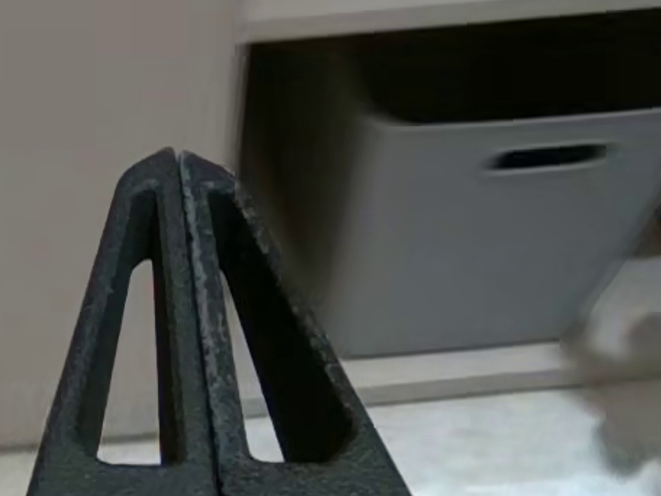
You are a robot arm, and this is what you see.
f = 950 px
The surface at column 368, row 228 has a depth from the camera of 73.1 centimeters.
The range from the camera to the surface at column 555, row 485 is 88.8 centimeters.
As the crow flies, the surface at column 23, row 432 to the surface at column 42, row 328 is 16.5 centimeters.
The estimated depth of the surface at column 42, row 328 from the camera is 67.0 centimeters.
